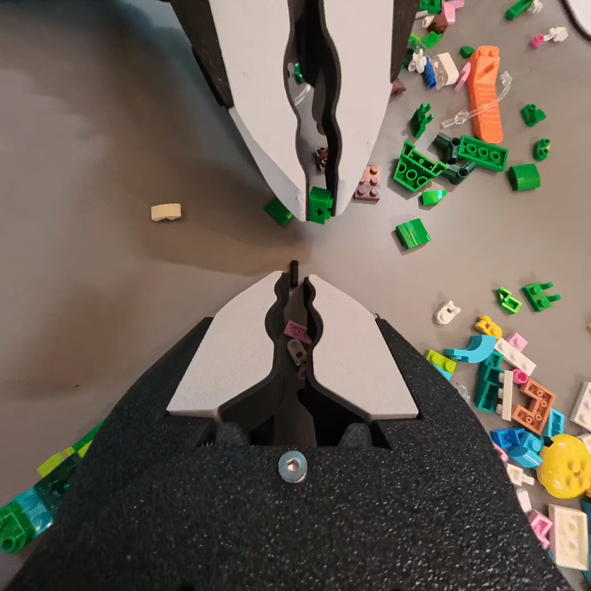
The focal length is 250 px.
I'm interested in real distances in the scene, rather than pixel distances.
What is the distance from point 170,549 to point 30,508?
9.9 centimetres

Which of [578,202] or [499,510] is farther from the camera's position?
[578,202]

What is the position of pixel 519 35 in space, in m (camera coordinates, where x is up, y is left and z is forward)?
(0.201, -0.173, 0.191)

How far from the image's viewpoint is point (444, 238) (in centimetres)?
15.6

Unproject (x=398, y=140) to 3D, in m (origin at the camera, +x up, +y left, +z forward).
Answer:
(0.105, -0.070, 0.168)

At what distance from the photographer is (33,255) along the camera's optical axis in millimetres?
142

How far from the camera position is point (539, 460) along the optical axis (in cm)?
12.3

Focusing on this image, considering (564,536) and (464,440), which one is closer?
(464,440)

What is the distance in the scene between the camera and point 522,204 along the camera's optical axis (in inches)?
6.41

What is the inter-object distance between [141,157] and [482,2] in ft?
0.94

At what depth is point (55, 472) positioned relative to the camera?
0.318ft

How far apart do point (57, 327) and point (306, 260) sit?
0.14 meters

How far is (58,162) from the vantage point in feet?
0.50

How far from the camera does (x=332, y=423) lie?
72 millimetres

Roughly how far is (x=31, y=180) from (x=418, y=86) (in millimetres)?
262

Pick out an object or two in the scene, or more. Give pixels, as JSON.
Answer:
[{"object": "short black pin", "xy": [293, 267]}]

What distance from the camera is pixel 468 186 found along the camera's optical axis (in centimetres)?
16.4

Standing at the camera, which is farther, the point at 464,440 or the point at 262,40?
the point at 262,40
